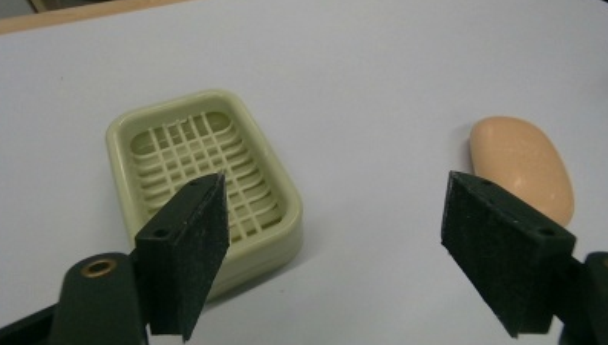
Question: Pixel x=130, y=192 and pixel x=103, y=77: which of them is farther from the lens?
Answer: pixel x=103, y=77

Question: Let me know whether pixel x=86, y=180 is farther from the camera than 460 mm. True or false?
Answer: False.

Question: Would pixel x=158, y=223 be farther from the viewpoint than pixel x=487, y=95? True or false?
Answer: False.

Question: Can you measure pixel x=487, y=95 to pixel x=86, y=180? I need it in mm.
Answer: 315

